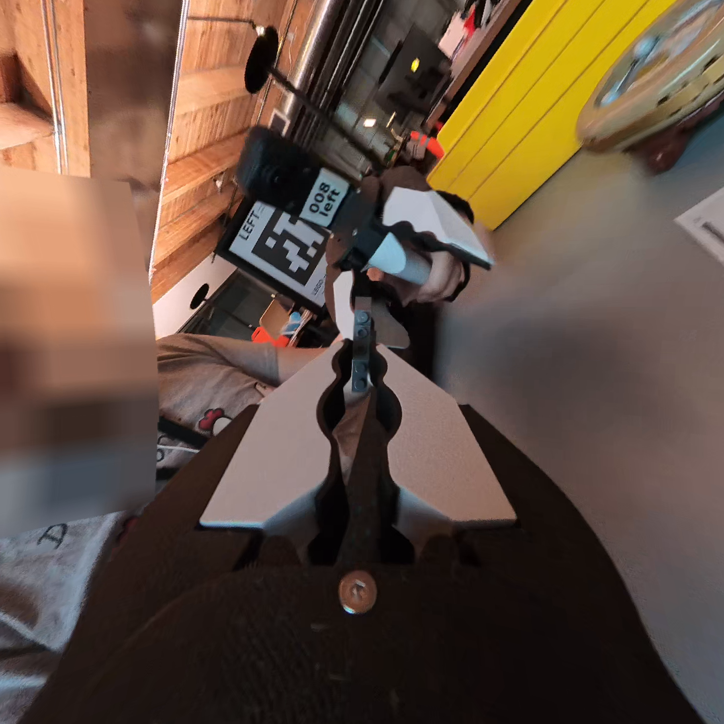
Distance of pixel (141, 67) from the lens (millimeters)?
about 2387 mm
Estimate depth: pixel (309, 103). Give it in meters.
about 2.358 m
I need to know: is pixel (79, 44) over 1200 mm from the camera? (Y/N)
Y
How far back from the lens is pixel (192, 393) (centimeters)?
about 39.8 cm
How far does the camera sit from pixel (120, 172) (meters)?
about 2.946 m
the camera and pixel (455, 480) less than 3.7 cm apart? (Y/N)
N
